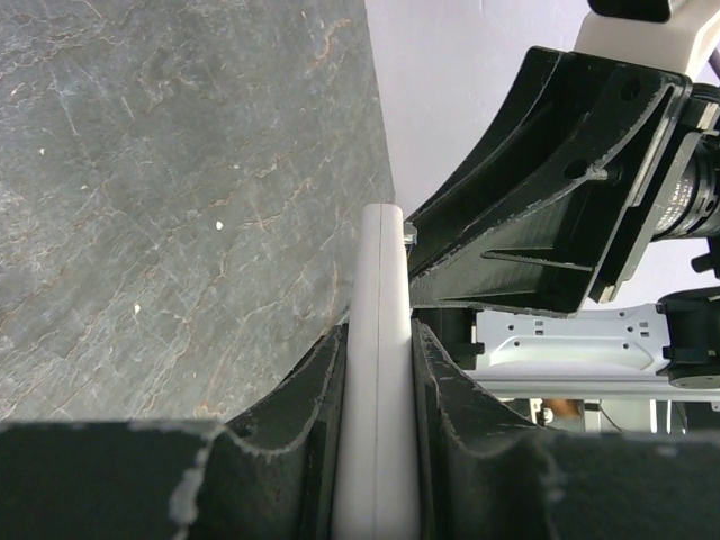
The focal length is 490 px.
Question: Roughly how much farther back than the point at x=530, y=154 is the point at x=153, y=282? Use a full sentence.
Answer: The extra depth of the point at x=153, y=282 over the point at x=530, y=154 is 9.6 cm.

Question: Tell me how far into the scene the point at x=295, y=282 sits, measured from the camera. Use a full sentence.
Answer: The camera sees the point at x=295, y=282 at a depth of 46.8 cm.

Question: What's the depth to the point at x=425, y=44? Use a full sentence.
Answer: The picture puts the point at x=425, y=44 at a depth of 72.8 cm.

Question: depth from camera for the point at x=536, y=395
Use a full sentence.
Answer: In camera coordinates, the point at x=536, y=395 has a depth of 85.4 cm.

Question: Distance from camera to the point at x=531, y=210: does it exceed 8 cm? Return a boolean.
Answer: true

